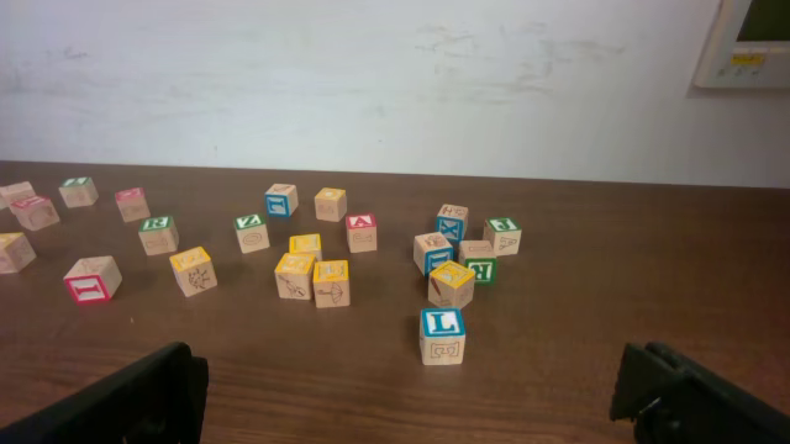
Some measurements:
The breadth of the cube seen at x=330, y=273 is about 30 millimeters.
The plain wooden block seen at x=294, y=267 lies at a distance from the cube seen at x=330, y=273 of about 35 millimeters.
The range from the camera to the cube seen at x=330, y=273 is 359 millimeters.
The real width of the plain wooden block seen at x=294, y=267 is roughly 33 millimeters.
